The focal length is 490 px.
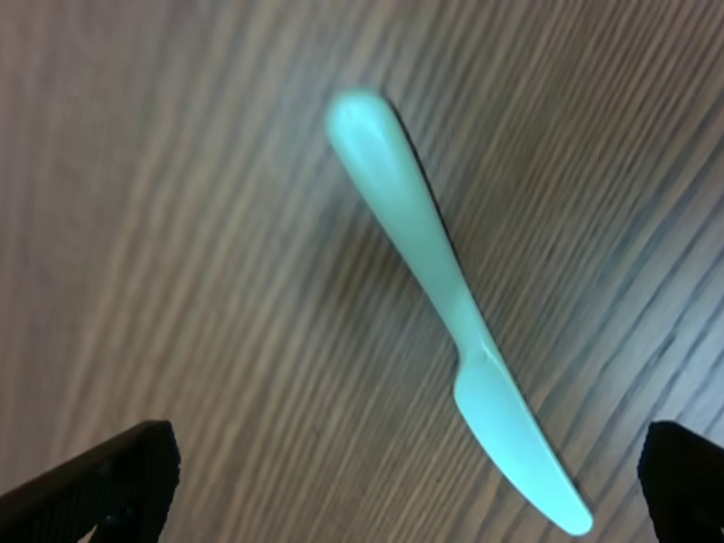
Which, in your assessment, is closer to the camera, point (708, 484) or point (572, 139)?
point (708, 484)

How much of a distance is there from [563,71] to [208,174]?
0.122 meters

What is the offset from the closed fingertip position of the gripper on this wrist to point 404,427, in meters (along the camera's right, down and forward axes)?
(0.009, 0.025, 0.091)

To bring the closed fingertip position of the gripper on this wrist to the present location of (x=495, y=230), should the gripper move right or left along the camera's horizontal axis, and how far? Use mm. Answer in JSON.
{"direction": "right", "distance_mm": 37}

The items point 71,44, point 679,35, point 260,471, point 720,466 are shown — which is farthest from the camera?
point 260,471

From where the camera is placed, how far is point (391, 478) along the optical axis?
0.630 ft

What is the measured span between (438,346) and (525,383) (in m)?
0.034

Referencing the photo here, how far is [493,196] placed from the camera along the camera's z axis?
6.19 inches

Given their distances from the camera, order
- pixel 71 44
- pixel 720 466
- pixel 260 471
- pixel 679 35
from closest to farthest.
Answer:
pixel 720 466
pixel 679 35
pixel 71 44
pixel 260 471

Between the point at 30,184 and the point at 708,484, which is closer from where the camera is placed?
the point at 708,484

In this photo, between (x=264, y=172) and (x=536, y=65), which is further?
(x=264, y=172)

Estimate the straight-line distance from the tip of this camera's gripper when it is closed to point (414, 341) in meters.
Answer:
0.082

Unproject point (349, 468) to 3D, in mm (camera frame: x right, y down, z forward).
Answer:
(-5, 78, 195)

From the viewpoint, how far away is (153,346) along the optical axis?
19.8cm

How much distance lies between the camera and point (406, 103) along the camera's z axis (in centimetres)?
15.5

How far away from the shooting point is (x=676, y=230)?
0.148 metres

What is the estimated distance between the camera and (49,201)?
0.191m

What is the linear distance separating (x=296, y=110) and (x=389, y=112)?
0.032 metres

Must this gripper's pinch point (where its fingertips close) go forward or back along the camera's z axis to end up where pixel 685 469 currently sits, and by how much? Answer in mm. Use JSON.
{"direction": "back", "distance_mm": 19}

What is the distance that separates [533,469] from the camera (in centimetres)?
17.6

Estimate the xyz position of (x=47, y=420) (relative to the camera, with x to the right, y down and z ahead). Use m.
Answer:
(-0.133, 0.063, 0.218)

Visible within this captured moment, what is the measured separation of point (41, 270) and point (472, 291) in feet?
0.544

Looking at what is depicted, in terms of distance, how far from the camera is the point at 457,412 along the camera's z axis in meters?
0.179

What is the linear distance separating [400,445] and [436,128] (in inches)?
4.63

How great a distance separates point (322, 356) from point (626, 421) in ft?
0.370

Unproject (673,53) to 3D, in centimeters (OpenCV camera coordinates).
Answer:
(9.2, -6.5, 13.6)

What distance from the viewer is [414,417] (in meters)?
0.183
